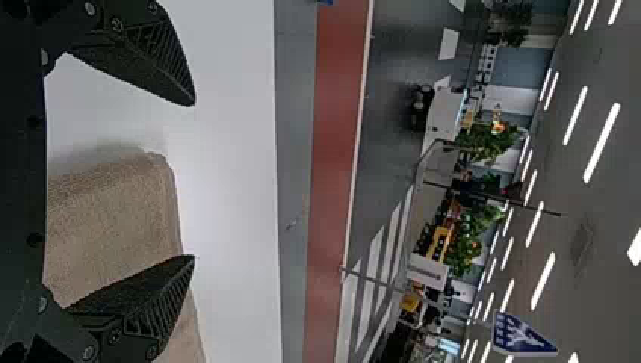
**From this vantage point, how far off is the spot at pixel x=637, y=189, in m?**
The depth at the spot at pixel x=637, y=189 is 3.67 m.

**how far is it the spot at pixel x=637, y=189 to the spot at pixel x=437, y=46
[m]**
The Euclidean distance from the spot at pixel x=637, y=189 to the spot at pixel x=437, y=46 measures 3.47 m.

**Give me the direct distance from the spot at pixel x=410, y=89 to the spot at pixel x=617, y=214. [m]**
From the spot at pixel x=410, y=89 to the spot at pixel x=617, y=214 it is 2.98 m.

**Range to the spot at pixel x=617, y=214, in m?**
The estimated depth of the spot at pixel x=617, y=214 from the camera is 3.98 m.

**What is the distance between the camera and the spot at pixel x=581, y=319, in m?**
Looking through the camera, the spot at pixel x=581, y=319 is about 4.19 m away.

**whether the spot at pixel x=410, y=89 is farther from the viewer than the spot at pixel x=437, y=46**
Nope

